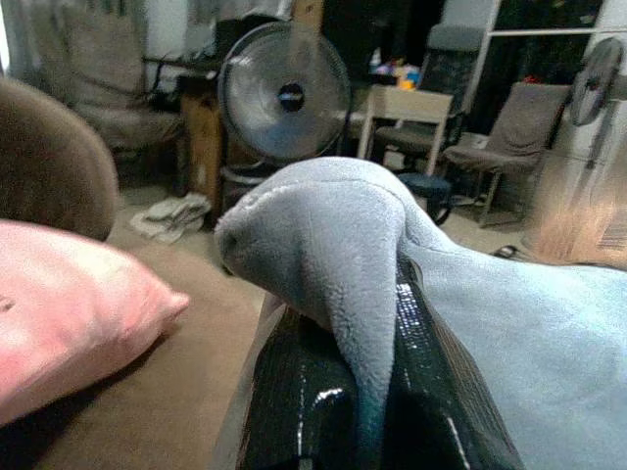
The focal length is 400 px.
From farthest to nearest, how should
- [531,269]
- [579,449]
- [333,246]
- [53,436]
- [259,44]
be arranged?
[259,44], [53,436], [531,269], [579,449], [333,246]

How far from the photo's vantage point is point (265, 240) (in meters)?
0.07

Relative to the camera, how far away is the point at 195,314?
0.49m

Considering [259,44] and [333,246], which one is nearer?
[333,246]

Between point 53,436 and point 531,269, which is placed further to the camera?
point 53,436

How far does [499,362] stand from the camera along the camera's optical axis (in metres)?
0.10

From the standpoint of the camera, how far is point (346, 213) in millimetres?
66

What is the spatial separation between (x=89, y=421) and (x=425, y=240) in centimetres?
34.1

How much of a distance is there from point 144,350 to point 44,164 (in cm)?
36.8

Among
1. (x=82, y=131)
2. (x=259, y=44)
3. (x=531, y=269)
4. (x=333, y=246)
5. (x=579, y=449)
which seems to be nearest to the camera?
(x=333, y=246)

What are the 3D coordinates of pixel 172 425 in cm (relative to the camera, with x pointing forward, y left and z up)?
(35.0, 12.7, -16.9)

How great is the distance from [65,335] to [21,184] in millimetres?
410

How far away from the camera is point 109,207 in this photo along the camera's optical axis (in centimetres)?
69.8

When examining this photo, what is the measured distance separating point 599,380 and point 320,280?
0.270ft

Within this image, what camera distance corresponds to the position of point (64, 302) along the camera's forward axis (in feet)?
0.93

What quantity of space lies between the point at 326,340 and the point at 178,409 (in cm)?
35.7

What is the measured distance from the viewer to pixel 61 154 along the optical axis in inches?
23.76

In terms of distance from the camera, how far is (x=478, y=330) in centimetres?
10.3

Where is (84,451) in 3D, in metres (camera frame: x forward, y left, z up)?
(0.302, 0.176, -0.166)

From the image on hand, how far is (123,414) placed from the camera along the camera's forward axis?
0.34 metres

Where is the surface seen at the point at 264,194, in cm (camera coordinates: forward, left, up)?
(7.3, 1.0, 0.7)

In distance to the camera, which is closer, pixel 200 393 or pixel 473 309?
pixel 473 309

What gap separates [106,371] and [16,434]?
70 millimetres
